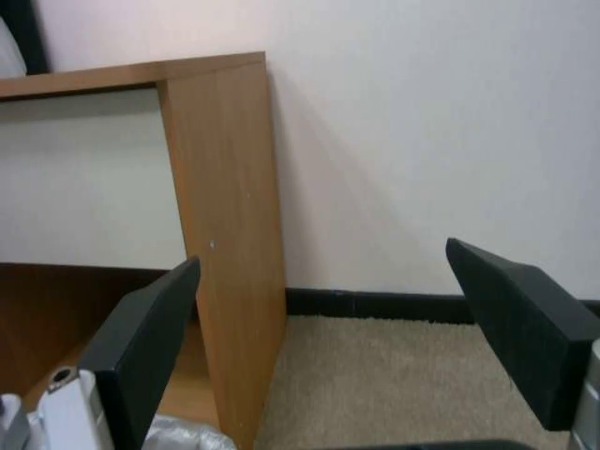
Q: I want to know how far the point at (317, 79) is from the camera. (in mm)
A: 560 mm
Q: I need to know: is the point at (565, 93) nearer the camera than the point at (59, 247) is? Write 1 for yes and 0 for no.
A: 0
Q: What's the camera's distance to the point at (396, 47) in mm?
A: 521 mm
